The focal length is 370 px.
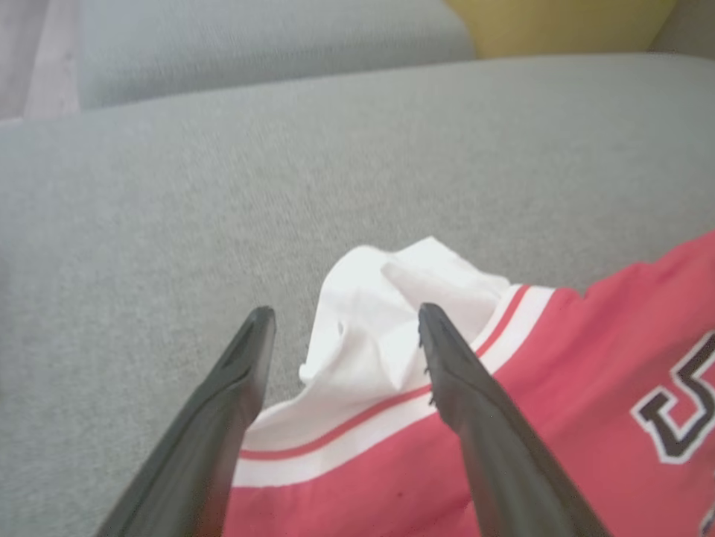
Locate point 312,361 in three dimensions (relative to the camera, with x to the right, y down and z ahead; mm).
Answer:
(-19, 38, 149)

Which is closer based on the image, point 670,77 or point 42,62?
point 670,77

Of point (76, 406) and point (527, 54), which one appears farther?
point (527, 54)

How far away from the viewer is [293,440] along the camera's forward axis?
117 mm

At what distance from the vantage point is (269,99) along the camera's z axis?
29.7cm

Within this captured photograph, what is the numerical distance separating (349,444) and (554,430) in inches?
2.59

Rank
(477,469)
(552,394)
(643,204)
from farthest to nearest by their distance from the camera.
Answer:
1. (643,204)
2. (552,394)
3. (477,469)

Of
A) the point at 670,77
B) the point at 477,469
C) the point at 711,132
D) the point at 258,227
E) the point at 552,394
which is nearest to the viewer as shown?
the point at 477,469

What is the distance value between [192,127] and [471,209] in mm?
202

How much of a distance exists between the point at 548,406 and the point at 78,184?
270 mm

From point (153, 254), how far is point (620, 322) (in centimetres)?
21.1

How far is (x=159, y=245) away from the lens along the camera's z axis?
0.613 feet

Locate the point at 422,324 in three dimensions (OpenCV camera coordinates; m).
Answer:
(0.018, 0.015, 0.100)

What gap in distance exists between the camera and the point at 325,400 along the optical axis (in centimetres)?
11.4

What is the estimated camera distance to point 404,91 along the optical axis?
1.025 ft

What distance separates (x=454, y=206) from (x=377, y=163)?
5.9 centimetres

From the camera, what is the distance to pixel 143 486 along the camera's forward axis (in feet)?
0.18

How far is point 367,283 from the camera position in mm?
146

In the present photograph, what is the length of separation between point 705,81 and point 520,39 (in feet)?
0.84

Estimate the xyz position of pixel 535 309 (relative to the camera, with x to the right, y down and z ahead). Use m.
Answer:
(0.076, 0.018, 0.157)

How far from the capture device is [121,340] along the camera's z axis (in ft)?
0.50

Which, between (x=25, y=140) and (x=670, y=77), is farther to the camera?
(x=670, y=77)

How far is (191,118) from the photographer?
270mm
